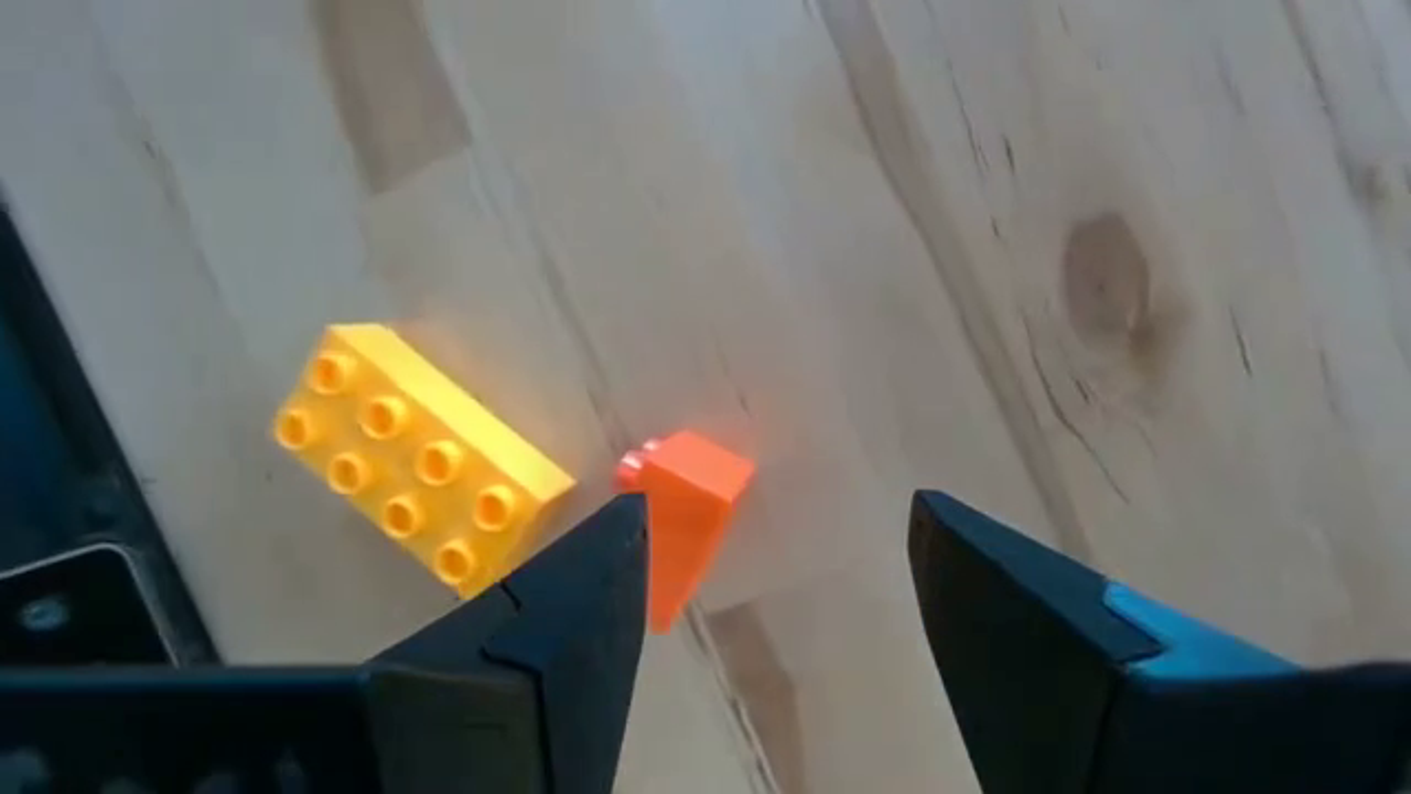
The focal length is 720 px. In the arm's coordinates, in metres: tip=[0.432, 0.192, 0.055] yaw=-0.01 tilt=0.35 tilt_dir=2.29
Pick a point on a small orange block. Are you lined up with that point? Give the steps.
Small orange block: pixel (686, 506)
Going straight down, the gripper lands at: (824, 457)
Gap right in the image: about -0.023 m
Gap up in the image: about -0.005 m
Image right, in the arm's axes = (cos(yaw), sin(yaw)) = (cos(-0.01), sin(-0.01)) = (1.000, -0.010)
Image up, in the arm's axes = (-sin(yaw), cos(yaw)) = (0.010, 1.000)
Move = gap right * image right + gap up * image up = -0.023 * (1.000, -0.010) + (-0.005) * (0.010, 1.000) = (-0.023, -0.005) m
Target = tip + move = (0.432, 0.192) + (-0.023, -0.005) = (0.409, 0.187) m
Distance to move = sqrt((-0.023)^2 + (-0.005)^2) = 0.024 m
Lined up (within 0.02 m)? 0.024 >= 0.02, so no
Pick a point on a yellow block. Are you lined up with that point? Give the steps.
Yellow block: pixel (419, 459)
Going straight down, the gripper lands at: (824, 457)
Gap right in the image: about -0.086 m
Gap up in the image: about 0.000 m
Image right, in the arm's axes = (cos(yaw), sin(yaw)) = (cos(-0.01), sin(-0.01)) = (1.000, -0.010)
Image up, in the arm's axes = (-sin(yaw), cos(yaw)) = (0.010, 1.000)
Move = gap right * image right + gap up * image up = -0.086 * (1.000, -0.010) + 0.000 * (0.010, 1.000) = (-0.086, 0.001) m
Target = tip + move = (0.432, 0.192) + (-0.086, 0.001) = (0.346, 0.193) m
Distance to move = sqrt((-0.086)^2 + 0.001^2) = 0.086 m
Lined up (within 0.02 m)? 0.086 >= 0.02, so no
